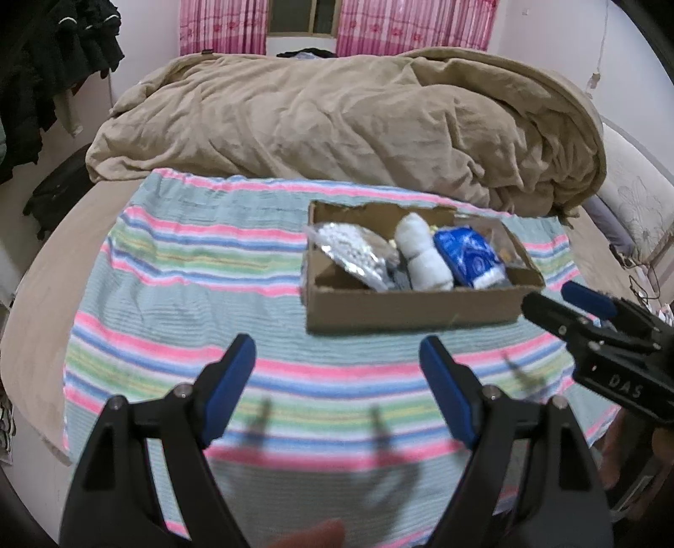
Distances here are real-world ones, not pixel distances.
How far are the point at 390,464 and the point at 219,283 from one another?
25.1cm

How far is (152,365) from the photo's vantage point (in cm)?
19.1

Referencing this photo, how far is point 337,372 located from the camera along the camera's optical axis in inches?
8.12

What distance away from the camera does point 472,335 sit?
0.242 meters

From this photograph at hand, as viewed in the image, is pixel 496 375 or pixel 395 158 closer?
pixel 496 375

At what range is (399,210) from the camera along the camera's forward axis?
28.1cm

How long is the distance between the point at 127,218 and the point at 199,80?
378mm

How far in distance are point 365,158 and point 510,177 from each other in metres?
0.278

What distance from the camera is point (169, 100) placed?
356 mm

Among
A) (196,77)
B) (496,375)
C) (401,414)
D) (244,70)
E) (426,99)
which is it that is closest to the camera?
(401,414)

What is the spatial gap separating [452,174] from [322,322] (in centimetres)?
32.0

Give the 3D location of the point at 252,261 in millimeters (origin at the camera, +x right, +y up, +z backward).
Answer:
(-100, 13, -299)

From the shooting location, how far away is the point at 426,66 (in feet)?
1.315

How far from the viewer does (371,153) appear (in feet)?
1.225

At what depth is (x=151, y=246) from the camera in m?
0.268

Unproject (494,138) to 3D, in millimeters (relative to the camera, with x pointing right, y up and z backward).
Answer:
(276, 234, -343)

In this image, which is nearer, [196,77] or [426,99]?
[426,99]

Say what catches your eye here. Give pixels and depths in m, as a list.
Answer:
- blue tissue pack (468, 257): 0.221 m
- crumpled tan blanket (337, 126): 0.367 m
- cardboard box (404, 310): 0.209 m
- rolled white towel (418, 248): 0.234 m
